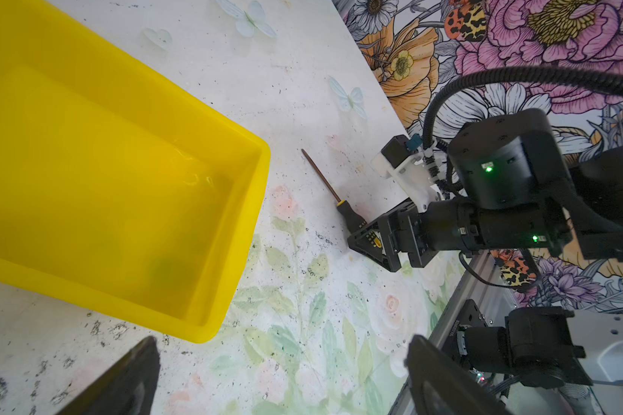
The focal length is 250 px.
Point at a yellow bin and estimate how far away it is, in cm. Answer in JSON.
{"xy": [99, 184], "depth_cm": 23.3}
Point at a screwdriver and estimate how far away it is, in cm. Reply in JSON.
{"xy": [355, 221], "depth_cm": 37.8}
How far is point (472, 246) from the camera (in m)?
0.27
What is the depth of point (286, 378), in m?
0.26
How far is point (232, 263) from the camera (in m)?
0.20
